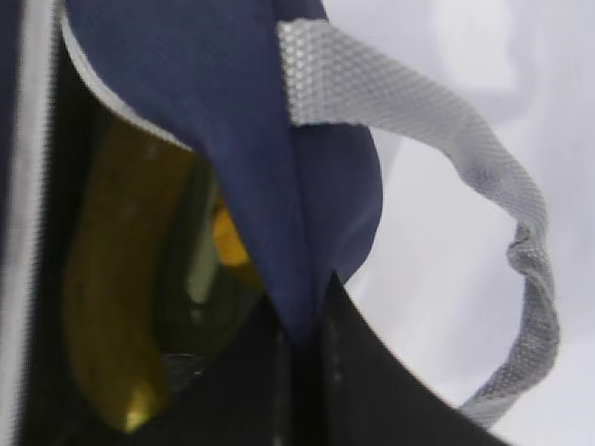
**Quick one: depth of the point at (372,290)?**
32.6 cm

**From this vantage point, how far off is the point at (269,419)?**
6.6 cm

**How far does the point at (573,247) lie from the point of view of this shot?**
30.7 cm

